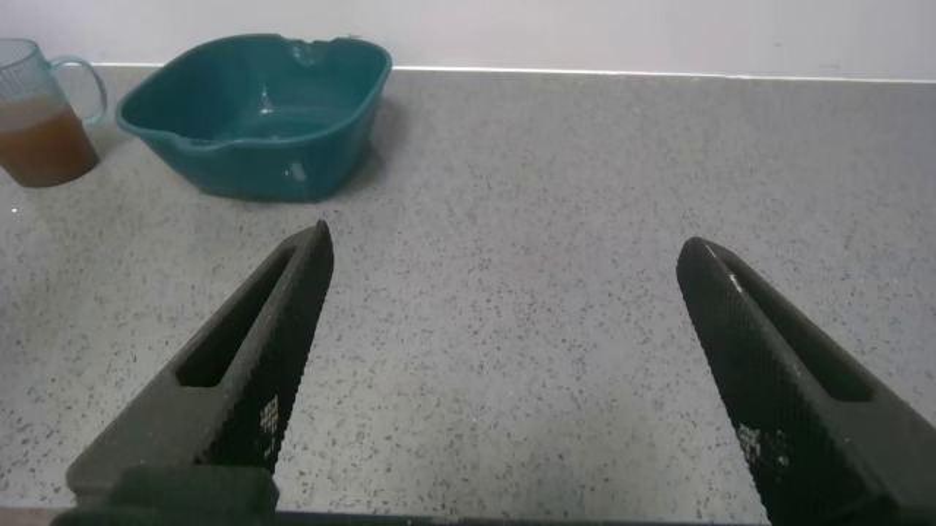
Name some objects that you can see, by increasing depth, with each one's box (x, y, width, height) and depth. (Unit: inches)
glass mug: [0, 38, 107, 149], 16.5 in
teal plastic basin: [116, 35, 276, 167], 20.4 in

